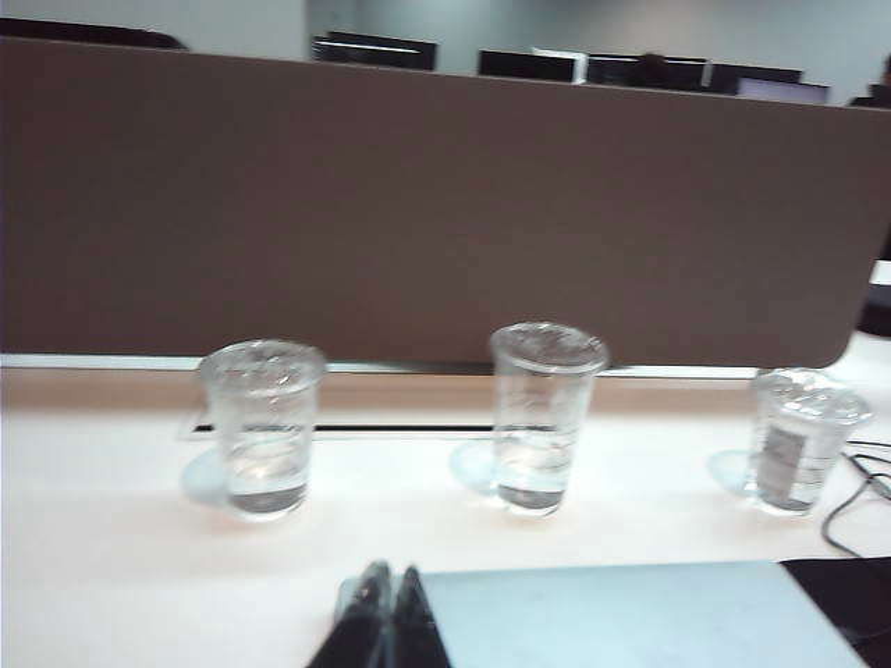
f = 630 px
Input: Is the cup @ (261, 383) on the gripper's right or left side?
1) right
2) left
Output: 2
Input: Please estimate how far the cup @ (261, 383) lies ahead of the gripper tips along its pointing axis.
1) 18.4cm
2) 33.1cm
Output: 2
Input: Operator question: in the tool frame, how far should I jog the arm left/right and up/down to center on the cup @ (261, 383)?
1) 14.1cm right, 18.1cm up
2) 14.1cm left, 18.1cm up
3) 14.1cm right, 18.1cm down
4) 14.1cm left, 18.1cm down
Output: 4
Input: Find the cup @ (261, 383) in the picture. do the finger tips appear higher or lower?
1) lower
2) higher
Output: 1
